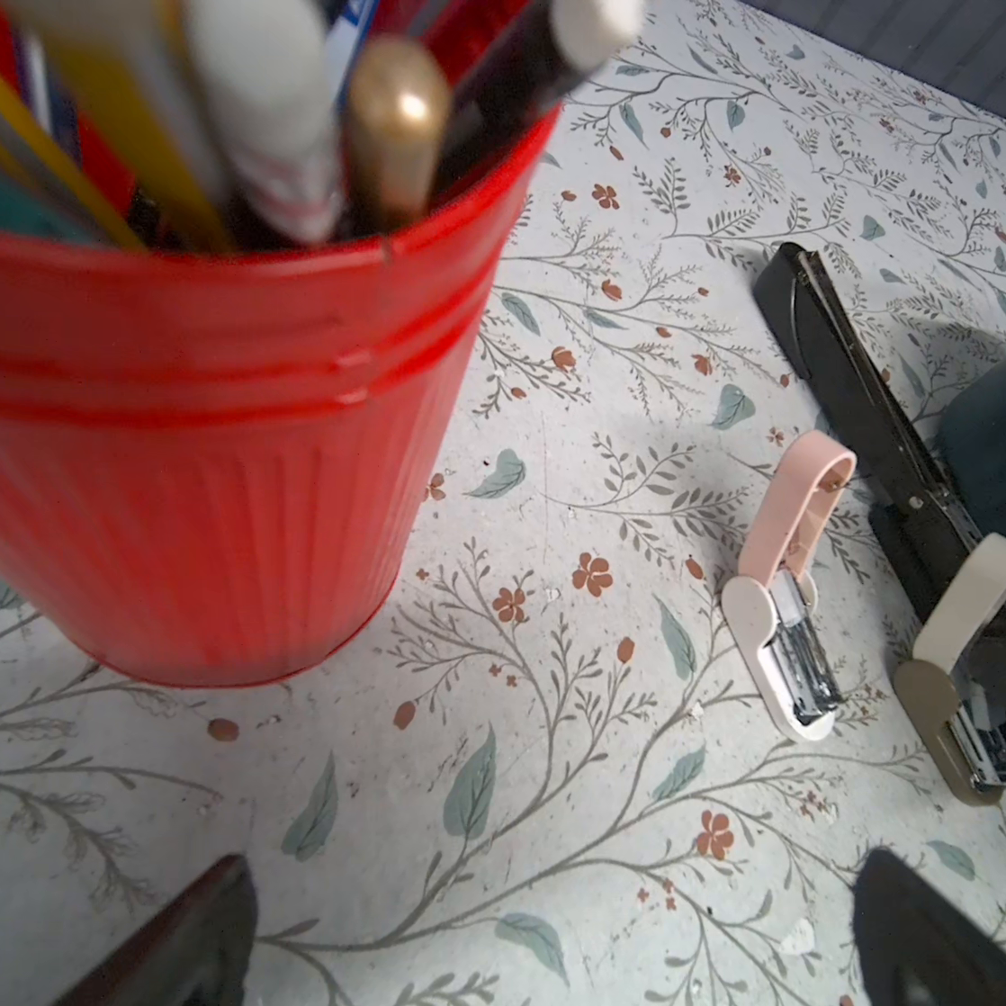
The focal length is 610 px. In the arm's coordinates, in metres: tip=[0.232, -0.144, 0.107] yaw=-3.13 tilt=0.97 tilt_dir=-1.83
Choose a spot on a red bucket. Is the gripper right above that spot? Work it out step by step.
Red bucket: pixel (166, 433)
Spot straight below the gripper: (425, 876)
Gap right in the picture ≈ -0.056 m
Gap up in the picture ≈ 0.041 m
Picture right, in the arm's axes = (cos(yaw), sin(yaw)) = (cos(-3.13), sin(-3.13)) = (-1.000, -0.012)
Picture up, in the arm's axes = (-sin(yaw), cos(yaw)) = (0.012, -1.000)
Move = gap right × picture right + gap up × picture up = -0.056 × (-1.000, -0.012) + 0.041 × (0.012, -1.000) = (0.056, -0.040) m
New position = tip + move = (0.232, -0.144) + (0.056, -0.040) = (0.288, -0.184) m
Length of the move = √(0.056² + (-0.040)²) = 0.069 m
Lined up (within 0.02 m)? 0.069 ≥ 0.02, so no
